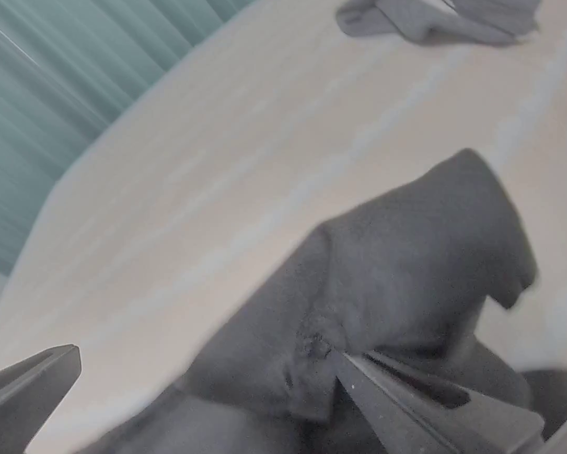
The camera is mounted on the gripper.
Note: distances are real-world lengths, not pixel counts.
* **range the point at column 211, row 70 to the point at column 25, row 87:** 118.2 cm
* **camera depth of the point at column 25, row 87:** 81.2 cm
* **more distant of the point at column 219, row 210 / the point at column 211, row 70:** the point at column 211, row 70
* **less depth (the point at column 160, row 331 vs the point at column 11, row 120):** the point at column 160, row 331
